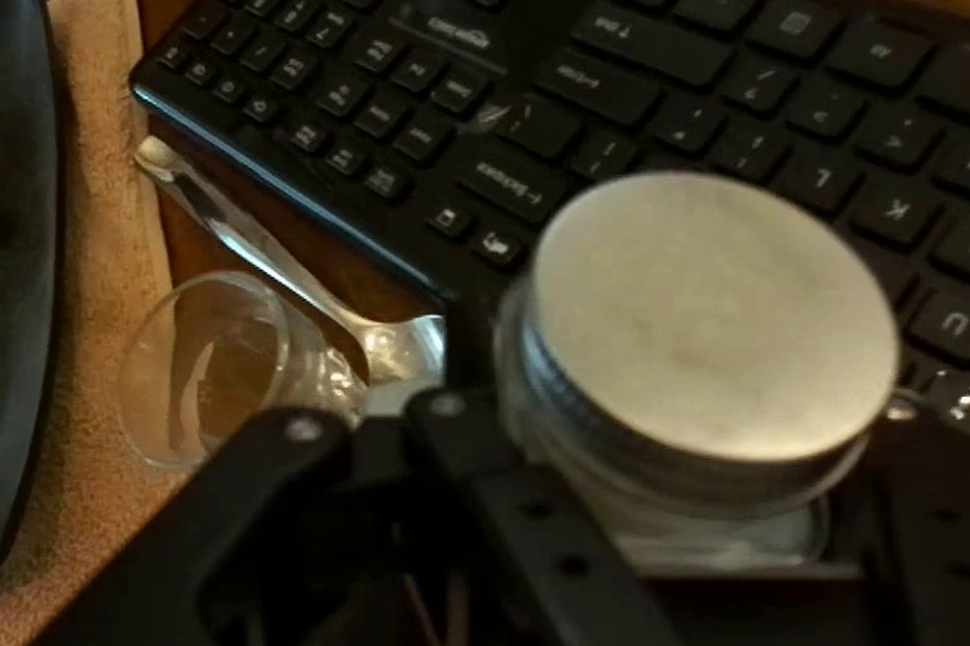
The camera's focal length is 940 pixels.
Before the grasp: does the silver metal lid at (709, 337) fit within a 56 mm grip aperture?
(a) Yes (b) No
(a) Yes
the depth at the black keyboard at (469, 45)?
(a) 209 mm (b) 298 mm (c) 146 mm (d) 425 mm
(b) 298 mm
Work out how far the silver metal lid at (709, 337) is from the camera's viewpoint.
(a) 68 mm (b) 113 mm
(b) 113 mm
